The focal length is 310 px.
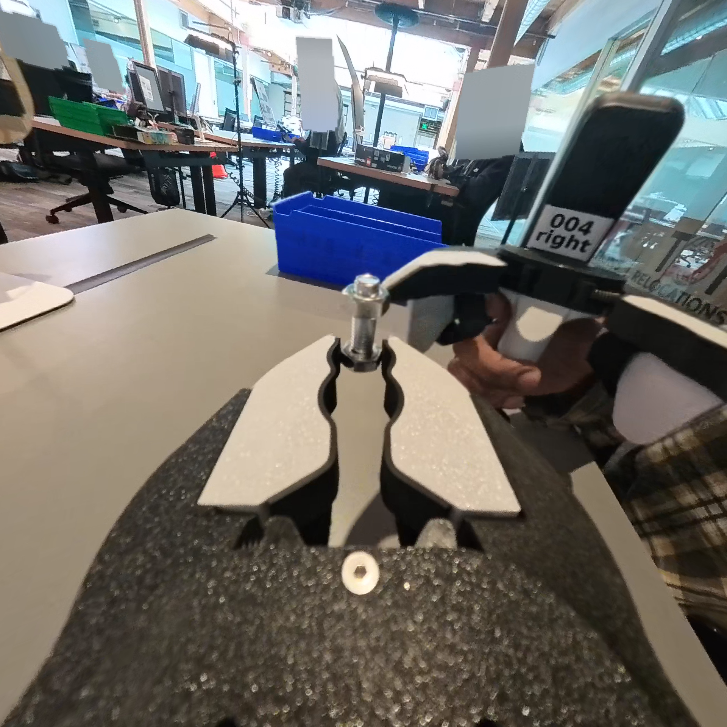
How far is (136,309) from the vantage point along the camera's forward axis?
1.159 feet

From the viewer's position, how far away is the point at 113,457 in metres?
0.21

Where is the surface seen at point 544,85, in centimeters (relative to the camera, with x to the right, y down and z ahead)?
(288.7, -444.6, 487.0)

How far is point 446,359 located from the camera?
0.39 metres

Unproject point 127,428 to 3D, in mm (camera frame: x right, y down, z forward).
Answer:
(-175, 48, 227)

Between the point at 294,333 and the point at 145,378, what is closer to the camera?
the point at 145,378

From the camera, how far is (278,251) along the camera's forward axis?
0.50 m

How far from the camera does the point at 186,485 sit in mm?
66

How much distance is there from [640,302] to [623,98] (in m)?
0.10

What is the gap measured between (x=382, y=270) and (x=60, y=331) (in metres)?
0.40

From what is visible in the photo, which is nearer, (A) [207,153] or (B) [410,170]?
(B) [410,170]

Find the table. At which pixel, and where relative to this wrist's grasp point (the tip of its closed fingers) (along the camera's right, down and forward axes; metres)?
(138,354), offset (-0.216, 0.001, 0.150)

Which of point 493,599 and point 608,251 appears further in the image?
point 608,251

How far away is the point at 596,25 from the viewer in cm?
370.5

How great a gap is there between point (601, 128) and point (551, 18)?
761.1 centimetres

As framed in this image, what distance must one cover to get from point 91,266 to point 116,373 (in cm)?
25.6

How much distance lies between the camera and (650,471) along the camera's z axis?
0.26m

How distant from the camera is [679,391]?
0.13 m
